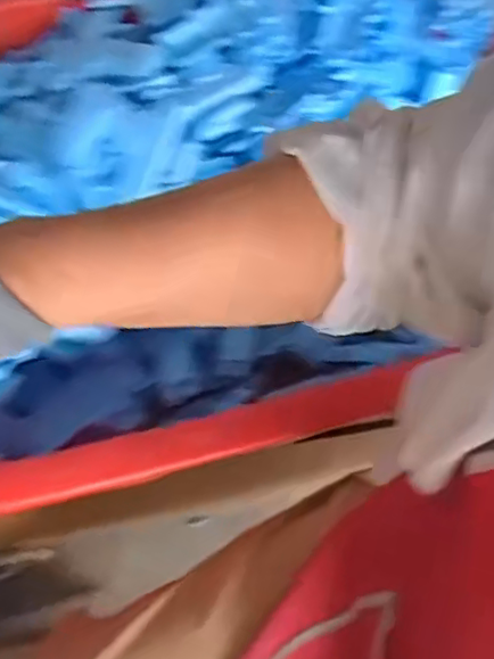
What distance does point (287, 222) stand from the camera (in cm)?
30.8

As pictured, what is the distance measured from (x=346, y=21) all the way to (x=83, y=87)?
30.0 cm

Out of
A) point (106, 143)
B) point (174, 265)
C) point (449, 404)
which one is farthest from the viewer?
point (106, 143)

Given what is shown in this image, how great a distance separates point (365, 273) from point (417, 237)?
3.5 centimetres

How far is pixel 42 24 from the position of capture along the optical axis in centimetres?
77.4

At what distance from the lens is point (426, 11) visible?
0.757 metres

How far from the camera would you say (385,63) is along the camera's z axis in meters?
0.751

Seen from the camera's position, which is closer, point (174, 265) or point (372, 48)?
point (174, 265)

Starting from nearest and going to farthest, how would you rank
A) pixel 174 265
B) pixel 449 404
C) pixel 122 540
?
pixel 449 404 < pixel 174 265 < pixel 122 540

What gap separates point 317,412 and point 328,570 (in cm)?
12.4

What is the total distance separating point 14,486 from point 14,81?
442 millimetres

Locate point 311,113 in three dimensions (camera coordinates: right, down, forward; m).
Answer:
(0.069, -0.233, 0.712)

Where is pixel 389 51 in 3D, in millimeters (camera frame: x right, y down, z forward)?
(163, -316, 744)

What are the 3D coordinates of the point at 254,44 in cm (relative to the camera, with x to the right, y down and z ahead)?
(0.8, -30.5, 70.5)

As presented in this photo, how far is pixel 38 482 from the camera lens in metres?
0.526

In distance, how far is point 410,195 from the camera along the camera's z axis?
0.292 meters

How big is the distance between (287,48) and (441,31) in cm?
19.5

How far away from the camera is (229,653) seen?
1.574 ft

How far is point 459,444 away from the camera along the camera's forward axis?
0.250 meters

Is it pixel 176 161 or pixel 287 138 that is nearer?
pixel 287 138

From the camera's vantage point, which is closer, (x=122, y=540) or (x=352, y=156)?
(x=352, y=156)

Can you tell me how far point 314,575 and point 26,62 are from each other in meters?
0.595

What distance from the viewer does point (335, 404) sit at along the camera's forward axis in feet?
1.785
